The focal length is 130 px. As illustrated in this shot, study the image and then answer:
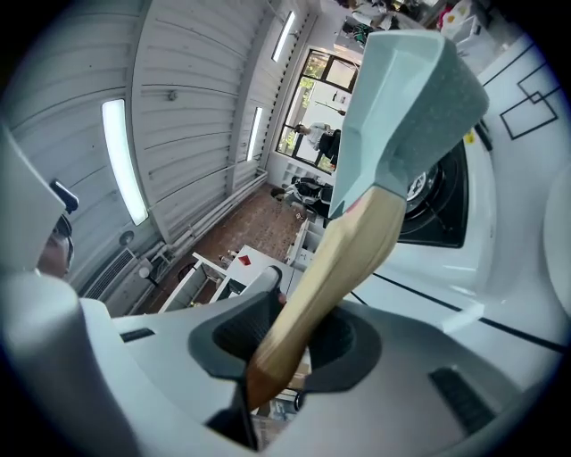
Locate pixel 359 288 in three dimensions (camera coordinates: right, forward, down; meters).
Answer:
(0.196, 0.321, 0.165)

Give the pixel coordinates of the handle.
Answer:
(330, 268)

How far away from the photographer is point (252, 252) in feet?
6.29

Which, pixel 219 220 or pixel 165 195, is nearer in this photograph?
pixel 165 195

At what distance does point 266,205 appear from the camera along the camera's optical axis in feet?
12.32

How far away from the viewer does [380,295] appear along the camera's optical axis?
0.784 feet

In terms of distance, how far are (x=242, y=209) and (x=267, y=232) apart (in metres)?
0.95

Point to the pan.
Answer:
[402,98]

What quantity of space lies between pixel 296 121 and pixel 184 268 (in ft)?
14.69

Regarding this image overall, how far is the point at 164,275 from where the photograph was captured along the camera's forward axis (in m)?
1.69

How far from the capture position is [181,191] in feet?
6.33

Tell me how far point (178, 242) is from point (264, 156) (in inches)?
141.62

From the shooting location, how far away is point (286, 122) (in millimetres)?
3531

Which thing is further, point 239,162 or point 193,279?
point 239,162

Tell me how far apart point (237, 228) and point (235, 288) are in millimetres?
1502

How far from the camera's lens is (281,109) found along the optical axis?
322.4cm

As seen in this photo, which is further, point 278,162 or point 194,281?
point 278,162

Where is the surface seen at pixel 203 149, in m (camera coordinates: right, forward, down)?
(-1.435, 1.952, -1.358)

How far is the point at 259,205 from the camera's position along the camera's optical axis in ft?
12.03
